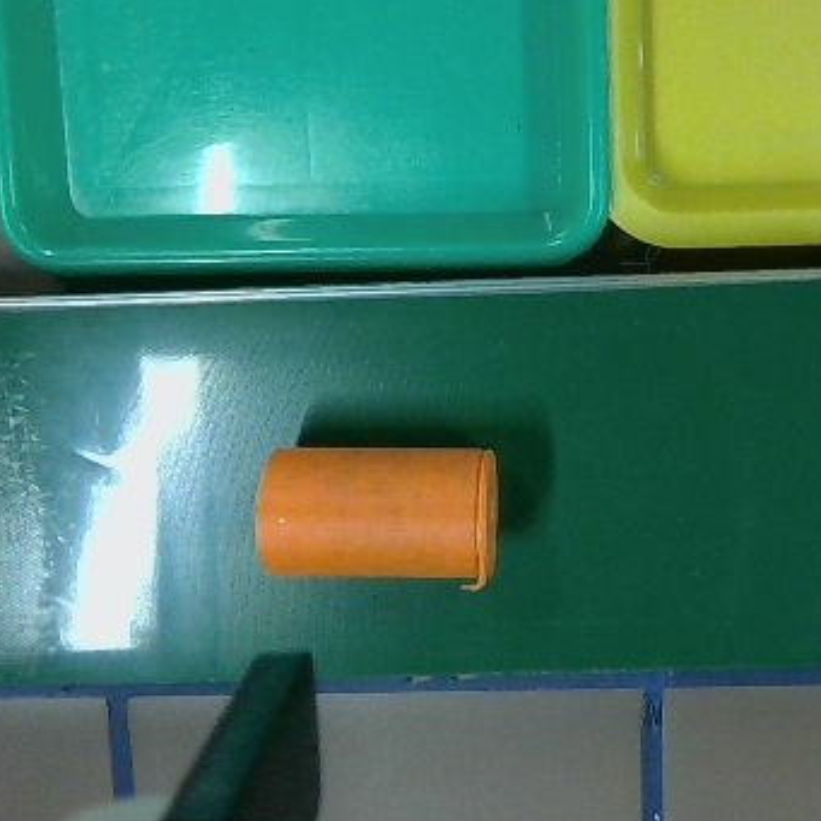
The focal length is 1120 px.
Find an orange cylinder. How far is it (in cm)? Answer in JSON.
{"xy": [338, 509], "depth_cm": 40.1}
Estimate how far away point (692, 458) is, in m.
0.422
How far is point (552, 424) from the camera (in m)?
0.423
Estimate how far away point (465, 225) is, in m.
0.465
